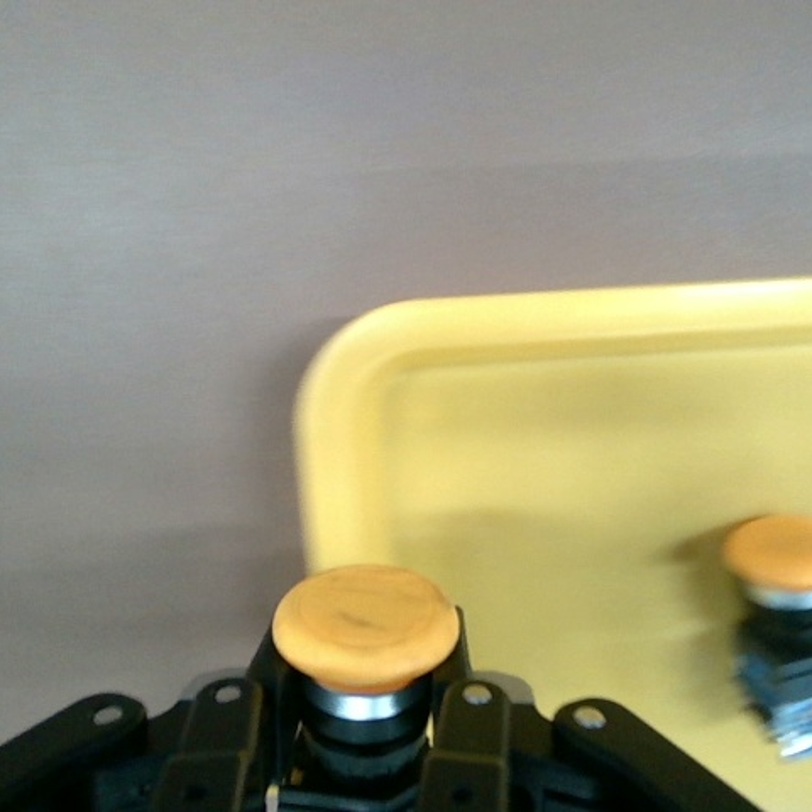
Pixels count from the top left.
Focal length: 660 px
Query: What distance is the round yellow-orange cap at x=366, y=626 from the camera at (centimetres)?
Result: 12.7 cm from the camera.
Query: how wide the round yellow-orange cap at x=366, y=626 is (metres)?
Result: The round yellow-orange cap at x=366, y=626: about 0.037 m.
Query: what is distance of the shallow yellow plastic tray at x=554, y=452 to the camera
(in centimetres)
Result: Estimated at 22.8 cm.
